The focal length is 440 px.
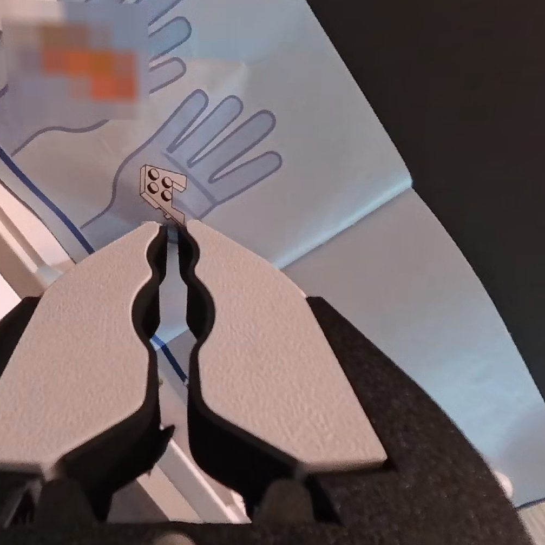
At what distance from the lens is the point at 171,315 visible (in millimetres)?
145

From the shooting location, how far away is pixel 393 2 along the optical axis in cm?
12.4

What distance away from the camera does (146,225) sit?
0.117 metres

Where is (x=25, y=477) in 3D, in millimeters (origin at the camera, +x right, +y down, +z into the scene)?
(-35, 29, 56)

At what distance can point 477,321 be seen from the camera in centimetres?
16.1

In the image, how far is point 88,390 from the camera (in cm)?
7.0

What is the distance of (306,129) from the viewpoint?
0.431 feet

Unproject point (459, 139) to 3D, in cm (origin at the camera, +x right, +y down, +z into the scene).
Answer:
(5.1, -3.9, 14.0)

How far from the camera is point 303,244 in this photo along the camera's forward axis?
143 mm

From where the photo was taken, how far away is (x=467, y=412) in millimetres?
173
